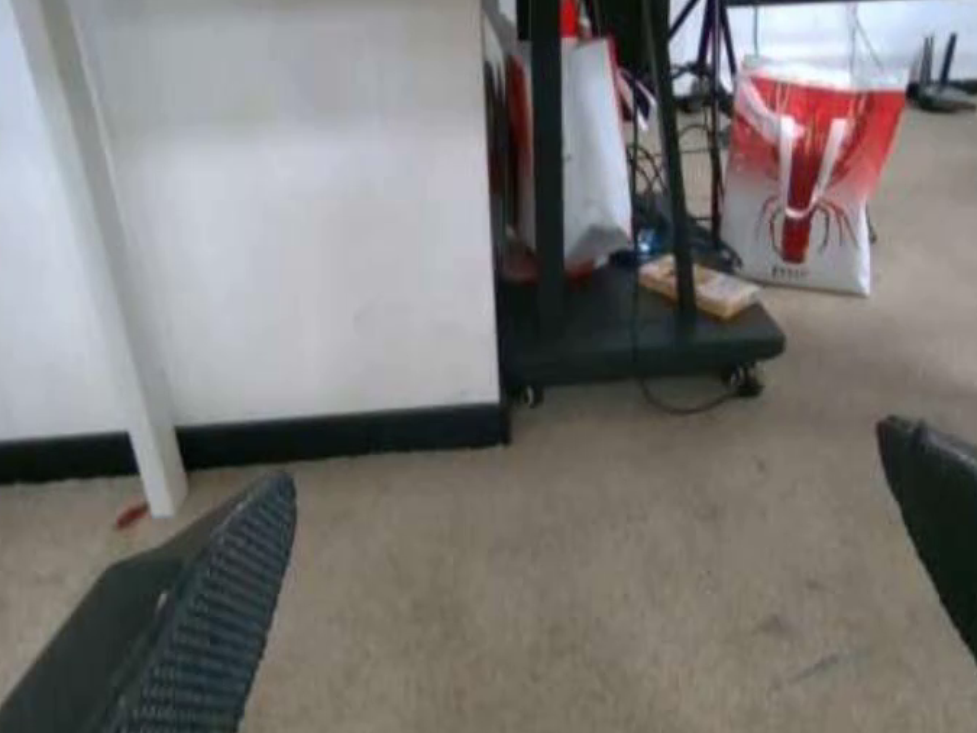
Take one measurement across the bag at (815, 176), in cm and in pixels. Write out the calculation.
Real span: about 25.5 cm
Endpoints: (729, 165), (874, 184)
Span in pixels = sqrt((874 - 729)^2 + (184 - 165)^2) = 146 px
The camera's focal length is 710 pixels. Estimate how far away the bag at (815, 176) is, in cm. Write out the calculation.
Distance from the camera = focal length * real span / span in pixels = 710 * 25.5 / 146 = 124.0 cm
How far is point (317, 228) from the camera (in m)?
0.860
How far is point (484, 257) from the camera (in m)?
0.889
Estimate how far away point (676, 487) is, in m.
0.888
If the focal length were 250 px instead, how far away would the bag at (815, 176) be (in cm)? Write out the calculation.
Distance from the camera = focal length * real span / span in pixels = 250 * 25.5 / 146 = 43.7 cm
